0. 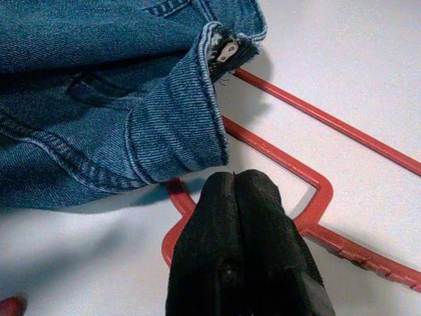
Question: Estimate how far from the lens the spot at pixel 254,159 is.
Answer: The range from the camera to the spot at pixel 254,159 is 0.133m.

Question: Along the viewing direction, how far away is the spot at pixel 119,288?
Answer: The distance from the camera to the spot at pixel 119,288 is 0.100m.

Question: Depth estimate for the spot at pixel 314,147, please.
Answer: The spot at pixel 314,147 lies at roughly 0.137m from the camera.

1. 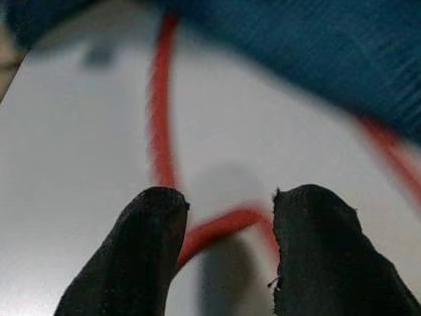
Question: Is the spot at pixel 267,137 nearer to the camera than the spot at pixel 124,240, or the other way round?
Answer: Looking at the spot at pixel 124,240 and the spot at pixel 267,137, what sits nearer the lens is the spot at pixel 124,240.

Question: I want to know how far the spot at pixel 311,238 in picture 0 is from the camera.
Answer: Measured from the camera, the spot at pixel 311,238 in picture 0 is 0.106m away.

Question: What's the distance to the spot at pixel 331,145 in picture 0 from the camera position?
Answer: The distance between the lens and the spot at pixel 331,145 in picture 0 is 0.140m.

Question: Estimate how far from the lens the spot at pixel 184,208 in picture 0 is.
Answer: The distance between the camera and the spot at pixel 184,208 in picture 0 comes out to 0.111m.

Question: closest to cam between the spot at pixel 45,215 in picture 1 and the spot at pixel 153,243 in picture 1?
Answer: Weighing the spot at pixel 45,215 in picture 1 against the spot at pixel 153,243 in picture 1 for camera distance, the nearer is the spot at pixel 153,243 in picture 1.

